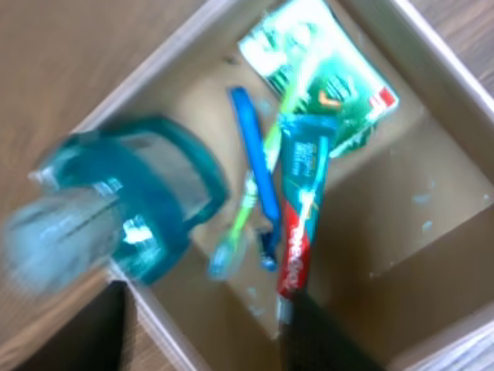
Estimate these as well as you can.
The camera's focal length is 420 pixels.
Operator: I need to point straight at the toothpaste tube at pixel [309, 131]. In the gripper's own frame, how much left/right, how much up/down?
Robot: It's 6.2cm right and 2.5cm down.
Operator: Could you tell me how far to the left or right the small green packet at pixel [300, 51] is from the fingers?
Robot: I'd say 5.6cm right.
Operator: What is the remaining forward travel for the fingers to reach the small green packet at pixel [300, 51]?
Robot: About 17.6cm along the axis.
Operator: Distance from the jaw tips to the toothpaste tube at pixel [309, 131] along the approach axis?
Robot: It's 15.9cm.
